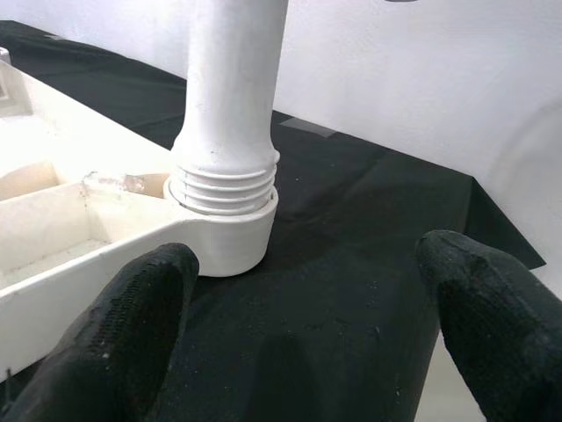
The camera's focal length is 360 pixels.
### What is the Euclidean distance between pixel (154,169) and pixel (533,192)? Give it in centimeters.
33.5 cm

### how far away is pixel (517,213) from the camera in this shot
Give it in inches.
13.8 in

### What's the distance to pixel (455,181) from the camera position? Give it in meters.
0.352 m

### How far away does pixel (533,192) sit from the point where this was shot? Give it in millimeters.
337 mm

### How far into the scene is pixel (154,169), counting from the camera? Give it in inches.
8.8 in

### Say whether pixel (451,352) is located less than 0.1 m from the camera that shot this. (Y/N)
Y

